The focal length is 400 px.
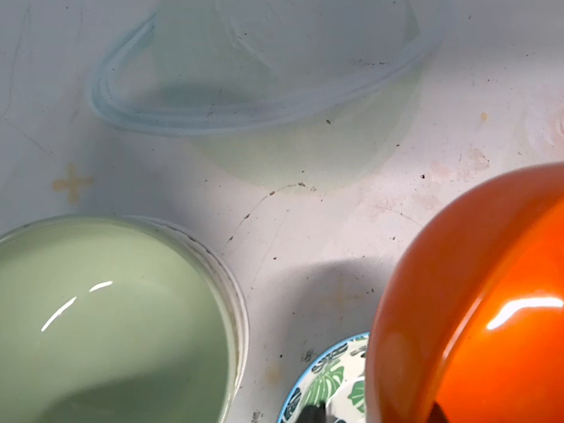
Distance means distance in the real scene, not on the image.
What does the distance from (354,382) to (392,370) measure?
8.04 inches

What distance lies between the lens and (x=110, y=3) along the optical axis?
0.289 metres

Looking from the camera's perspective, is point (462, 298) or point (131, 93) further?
point (131, 93)

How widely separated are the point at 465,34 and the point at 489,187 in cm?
26.1

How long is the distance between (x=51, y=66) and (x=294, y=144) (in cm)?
15.7

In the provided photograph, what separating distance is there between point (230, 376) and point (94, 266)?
10.6 cm

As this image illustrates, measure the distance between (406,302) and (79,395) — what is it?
0.706 ft

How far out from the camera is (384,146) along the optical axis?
292mm

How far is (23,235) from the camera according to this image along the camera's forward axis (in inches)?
7.30

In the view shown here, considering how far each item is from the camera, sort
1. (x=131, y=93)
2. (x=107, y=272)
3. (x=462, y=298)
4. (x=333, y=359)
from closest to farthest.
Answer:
(x=462, y=298), (x=107, y=272), (x=333, y=359), (x=131, y=93)

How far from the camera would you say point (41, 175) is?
0.284m

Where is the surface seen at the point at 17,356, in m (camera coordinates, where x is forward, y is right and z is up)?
(0.230, -0.121, -0.063)

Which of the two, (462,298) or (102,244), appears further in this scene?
(102,244)

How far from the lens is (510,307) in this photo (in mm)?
140

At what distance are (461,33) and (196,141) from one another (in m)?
0.221

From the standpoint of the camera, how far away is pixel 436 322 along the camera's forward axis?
0.078 m

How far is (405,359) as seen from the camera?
8.3 cm

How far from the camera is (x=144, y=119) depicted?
287 millimetres

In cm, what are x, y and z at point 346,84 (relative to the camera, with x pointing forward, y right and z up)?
(29.2, 4.9, 8.8)

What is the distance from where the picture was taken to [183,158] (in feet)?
0.940

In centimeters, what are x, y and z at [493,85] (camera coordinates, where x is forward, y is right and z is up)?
(29.8, 17.5, 9.7)

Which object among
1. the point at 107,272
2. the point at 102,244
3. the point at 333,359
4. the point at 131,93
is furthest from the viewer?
the point at 131,93

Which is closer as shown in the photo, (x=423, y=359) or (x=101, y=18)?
(x=423, y=359)
